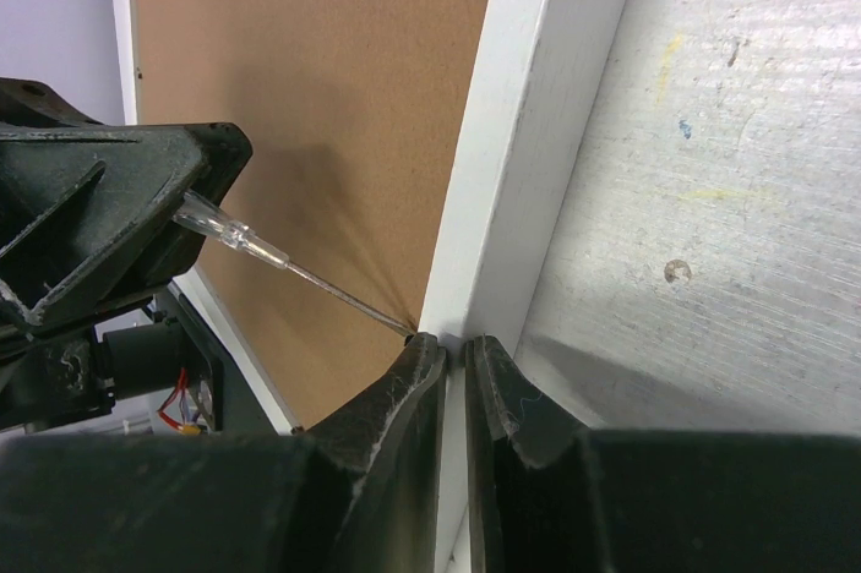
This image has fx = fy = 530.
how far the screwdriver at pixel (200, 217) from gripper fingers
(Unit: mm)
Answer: 100 millimeters.
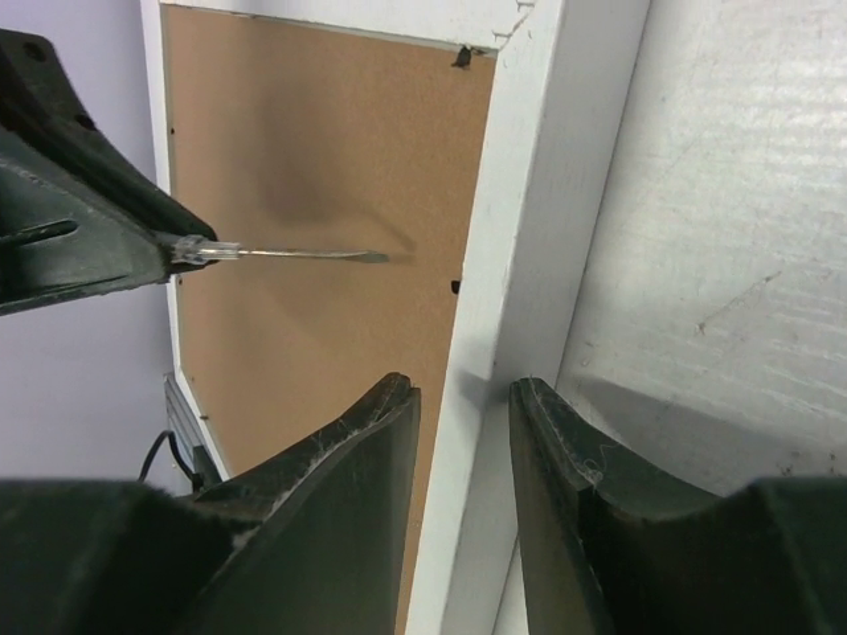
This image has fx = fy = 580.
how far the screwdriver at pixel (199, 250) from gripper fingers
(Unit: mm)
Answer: 111 millimeters.
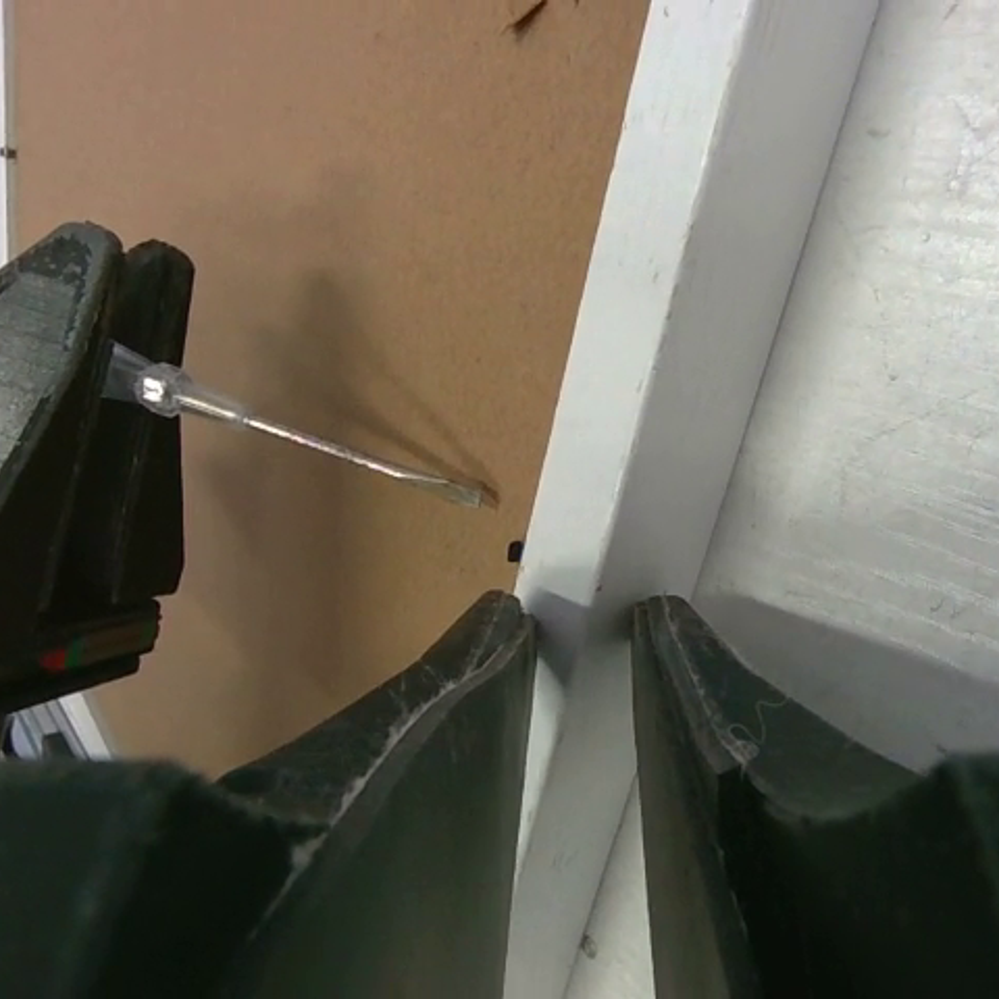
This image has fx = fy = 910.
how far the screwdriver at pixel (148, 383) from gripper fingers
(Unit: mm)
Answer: 105 millimeters.
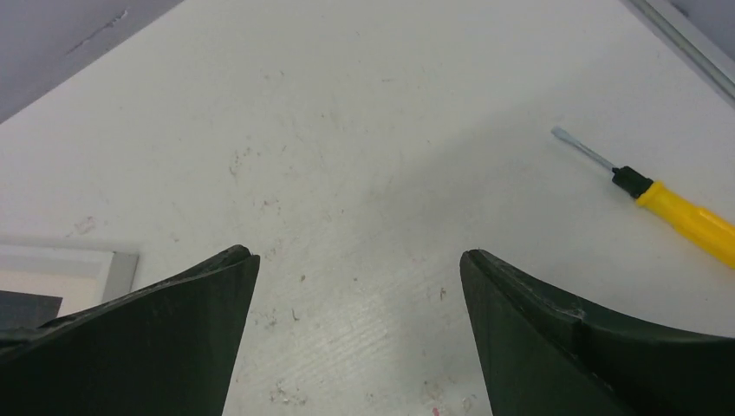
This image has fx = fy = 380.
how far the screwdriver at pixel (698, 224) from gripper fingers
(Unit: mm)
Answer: 206 millimeters.
